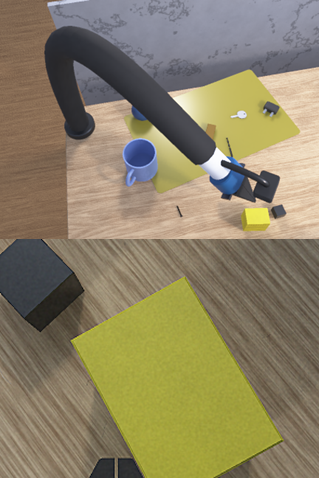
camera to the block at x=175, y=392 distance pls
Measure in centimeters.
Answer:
About 14.7 centimeters
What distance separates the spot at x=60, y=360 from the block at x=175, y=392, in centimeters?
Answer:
About 7.6 centimeters
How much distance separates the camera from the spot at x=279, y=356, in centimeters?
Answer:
About 20.7 centimeters
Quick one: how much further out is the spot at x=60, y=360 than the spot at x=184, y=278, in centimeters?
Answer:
About 5.6 centimeters
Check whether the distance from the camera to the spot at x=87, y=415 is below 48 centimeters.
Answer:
Yes
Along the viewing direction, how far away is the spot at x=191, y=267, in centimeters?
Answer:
About 21.3 centimeters
